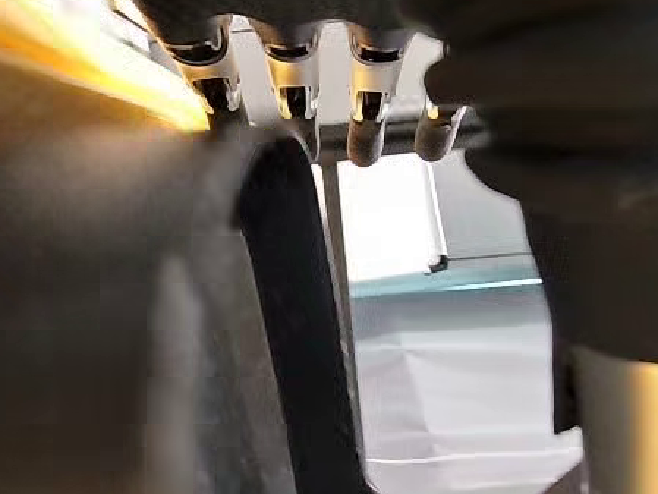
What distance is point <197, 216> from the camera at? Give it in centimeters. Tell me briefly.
The camera sees point <197, 216> at a depth of 14.3 cm.
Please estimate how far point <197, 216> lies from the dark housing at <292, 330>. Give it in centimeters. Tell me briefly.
Measured point to point, point <197, 216> and the dark housing at <292, 330> are 6.2 cm apart.
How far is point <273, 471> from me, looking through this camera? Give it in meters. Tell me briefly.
In this image, the depth of point <273, 471> is roughly 0.189 m.
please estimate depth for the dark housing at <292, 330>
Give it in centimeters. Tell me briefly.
Along the camera's viewing axis, the dark housing at <292, 330> is 17.8 cm out.
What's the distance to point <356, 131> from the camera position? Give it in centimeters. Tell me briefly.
Looking through the camera, point <356, 131> is about 16.6 cm away.
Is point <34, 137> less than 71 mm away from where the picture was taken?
No.
